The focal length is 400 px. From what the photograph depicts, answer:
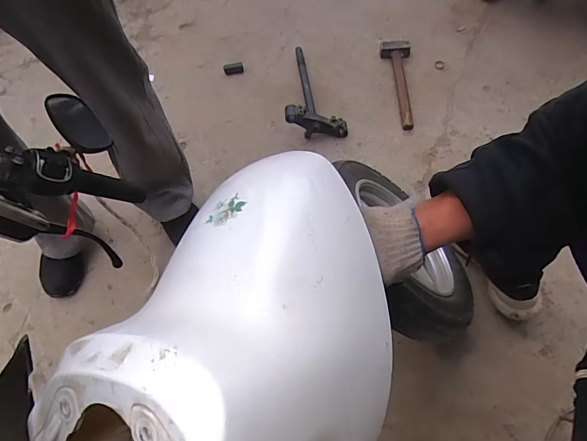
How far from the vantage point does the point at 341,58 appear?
1357 mm

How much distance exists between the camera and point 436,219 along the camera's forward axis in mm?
419

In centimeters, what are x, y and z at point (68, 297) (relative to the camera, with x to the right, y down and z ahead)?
(-54.0, 18.5, 97.3)

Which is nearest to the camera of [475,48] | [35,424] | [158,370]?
[158,370]

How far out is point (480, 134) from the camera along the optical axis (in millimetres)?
1098

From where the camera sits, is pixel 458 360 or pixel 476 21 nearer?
pixel 458 360

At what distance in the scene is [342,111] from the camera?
1.164 m

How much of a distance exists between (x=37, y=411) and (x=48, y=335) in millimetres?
742

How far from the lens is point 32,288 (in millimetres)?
1019

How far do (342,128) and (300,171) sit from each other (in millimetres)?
727

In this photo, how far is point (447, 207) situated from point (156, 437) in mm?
338

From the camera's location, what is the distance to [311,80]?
125.3 cm

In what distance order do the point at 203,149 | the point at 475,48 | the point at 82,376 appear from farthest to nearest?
the point at 475,48 → the point at 203,149 → the point at 82,376

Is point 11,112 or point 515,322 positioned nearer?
point 515,322

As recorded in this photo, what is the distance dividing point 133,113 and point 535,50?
4.008ft

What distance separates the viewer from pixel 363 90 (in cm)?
123.3

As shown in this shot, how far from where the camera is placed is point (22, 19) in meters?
0.508

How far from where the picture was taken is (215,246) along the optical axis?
1.126 feet

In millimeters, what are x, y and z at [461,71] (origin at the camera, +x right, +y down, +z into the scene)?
(541, -480, 1254)

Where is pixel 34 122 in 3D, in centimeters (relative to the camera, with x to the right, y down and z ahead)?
(-88.0, -33.4, 138.4)

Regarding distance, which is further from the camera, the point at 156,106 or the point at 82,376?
the point at 156,106

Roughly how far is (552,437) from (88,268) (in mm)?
1057

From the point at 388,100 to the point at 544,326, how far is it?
2.428 feet
